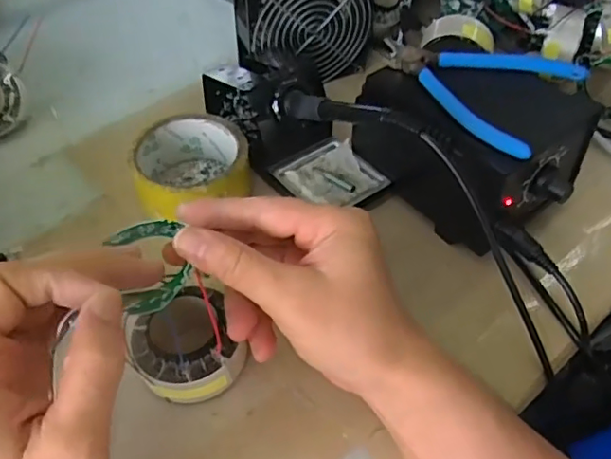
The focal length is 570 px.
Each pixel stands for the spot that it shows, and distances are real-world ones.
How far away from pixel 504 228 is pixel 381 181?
0.101 meters

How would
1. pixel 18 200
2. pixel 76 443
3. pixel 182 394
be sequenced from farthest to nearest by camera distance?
pixel 18 200 → pixel 182 394 → pixel 76 443

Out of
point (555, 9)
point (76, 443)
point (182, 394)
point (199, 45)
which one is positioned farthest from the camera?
point (199, 45)

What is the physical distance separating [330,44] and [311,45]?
0.76 inches

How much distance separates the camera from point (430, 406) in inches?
11.11

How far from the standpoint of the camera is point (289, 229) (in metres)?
0.302

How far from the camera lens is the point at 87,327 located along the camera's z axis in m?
0.235

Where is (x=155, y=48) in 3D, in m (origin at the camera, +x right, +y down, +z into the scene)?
(-0.159, -0.193, 0.618)

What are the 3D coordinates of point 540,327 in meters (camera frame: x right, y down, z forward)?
(0.162, 0.068, 0.390)

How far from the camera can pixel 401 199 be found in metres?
0.449

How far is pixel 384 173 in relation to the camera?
454 millimetres

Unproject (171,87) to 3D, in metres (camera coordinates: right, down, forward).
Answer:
(-0.125, -0.133, 0.543)

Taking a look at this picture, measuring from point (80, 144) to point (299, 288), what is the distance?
0.312m

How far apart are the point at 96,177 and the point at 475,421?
1.145ft

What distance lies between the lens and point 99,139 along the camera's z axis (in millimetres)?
504

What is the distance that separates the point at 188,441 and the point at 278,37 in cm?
33.0

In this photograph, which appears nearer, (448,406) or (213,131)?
(448,406)

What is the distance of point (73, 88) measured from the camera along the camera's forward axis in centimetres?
57.3

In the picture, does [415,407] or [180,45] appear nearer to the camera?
[415,407]

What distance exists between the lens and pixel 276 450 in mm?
331

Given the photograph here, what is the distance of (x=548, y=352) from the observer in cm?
38.1

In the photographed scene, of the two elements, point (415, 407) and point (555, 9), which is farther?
point (555, 9)

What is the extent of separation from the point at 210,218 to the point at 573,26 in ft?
1.248
